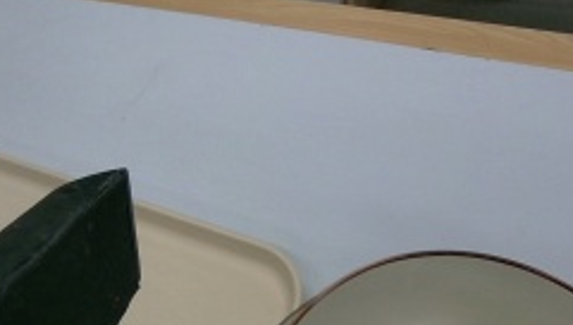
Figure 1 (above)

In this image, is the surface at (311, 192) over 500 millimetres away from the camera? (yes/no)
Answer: No.
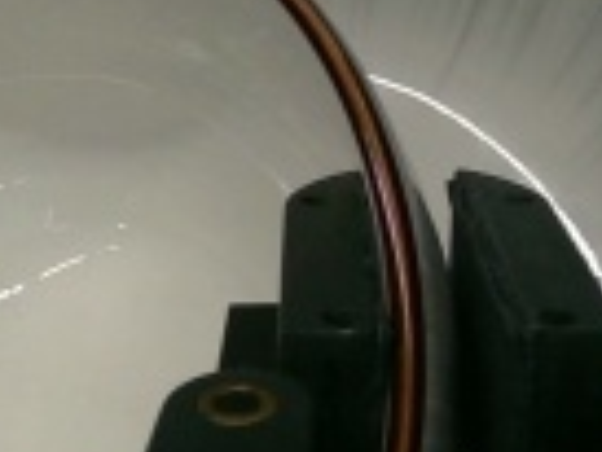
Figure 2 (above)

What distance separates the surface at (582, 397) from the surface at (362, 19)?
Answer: About 114 millimetres apart.
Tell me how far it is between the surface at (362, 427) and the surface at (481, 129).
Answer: Approximately 105 millimetres.
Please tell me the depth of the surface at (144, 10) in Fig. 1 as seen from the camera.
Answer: Around 524 millimetres.
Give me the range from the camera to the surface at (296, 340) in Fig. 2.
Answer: That's 74 millimetres.
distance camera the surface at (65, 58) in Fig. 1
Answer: About 466 millimetres.
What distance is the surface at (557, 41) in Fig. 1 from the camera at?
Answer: 421 millimetres from the camera.
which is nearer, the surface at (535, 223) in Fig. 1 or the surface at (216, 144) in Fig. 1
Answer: The surface at (535, 223) in Fig. 1 sits closer.
